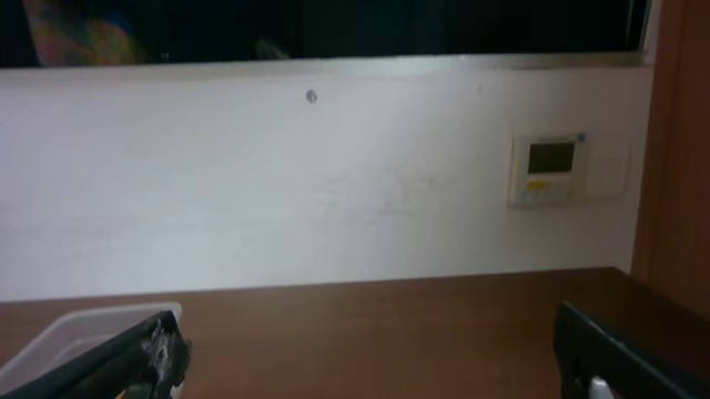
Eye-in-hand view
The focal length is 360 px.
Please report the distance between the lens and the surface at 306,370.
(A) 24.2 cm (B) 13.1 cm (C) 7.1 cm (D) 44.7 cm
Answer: (D)
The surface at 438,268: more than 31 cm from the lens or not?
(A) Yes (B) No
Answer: (A)
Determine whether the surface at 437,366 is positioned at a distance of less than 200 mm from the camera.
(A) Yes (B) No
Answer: (B)
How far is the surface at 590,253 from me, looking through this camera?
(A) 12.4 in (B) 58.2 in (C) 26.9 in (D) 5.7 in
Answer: (C)
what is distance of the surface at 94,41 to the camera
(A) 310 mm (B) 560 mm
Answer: (B)
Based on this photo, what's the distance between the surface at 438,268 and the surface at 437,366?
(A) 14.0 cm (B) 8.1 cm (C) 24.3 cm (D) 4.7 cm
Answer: (C)
